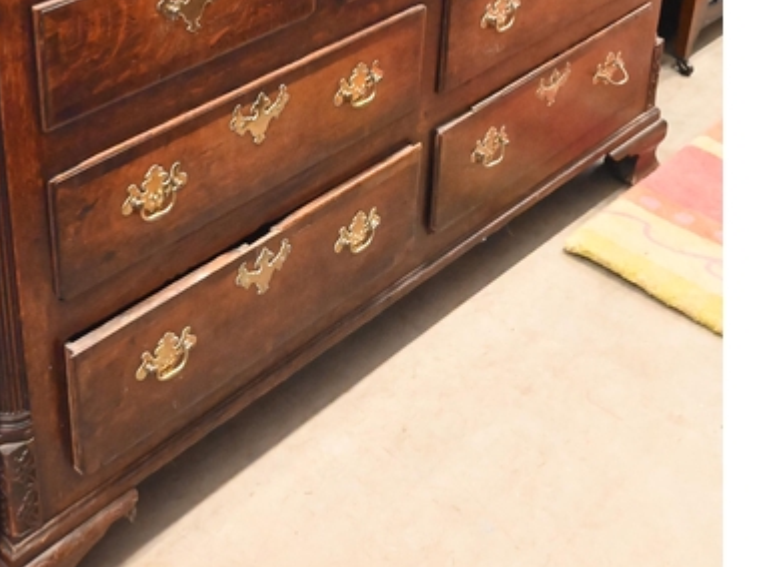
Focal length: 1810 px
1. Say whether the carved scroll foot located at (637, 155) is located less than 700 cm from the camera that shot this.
Yes.
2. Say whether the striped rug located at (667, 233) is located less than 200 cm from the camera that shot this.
No.
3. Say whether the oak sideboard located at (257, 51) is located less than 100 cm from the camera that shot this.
No.
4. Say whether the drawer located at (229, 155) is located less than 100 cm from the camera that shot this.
No.
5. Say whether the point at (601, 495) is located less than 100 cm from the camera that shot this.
No.
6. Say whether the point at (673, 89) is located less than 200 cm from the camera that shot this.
No.
